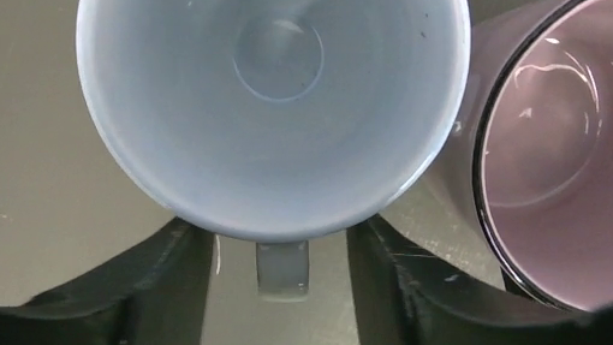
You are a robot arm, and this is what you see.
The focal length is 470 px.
**Scrolling through this picture from its lower end, which of the pale blue mug located at 269,54 or the handle do you come across first?**
The handle.

**Seen from the camera, does reaching the pale blue mug located at 269,54 from its left put the hand between the purple mug located at 559,149 and the pale blue mug located at 269,54?**
No.

**To push the purple mug located at 559,149 aside, should the gripper travel along the right or left part of the frame?**
Right.

**If an ultrasonic sensor beside the lens pinged both, which echo would return last: the purple mug located at 559,149 or the handle?**
The purple mug.

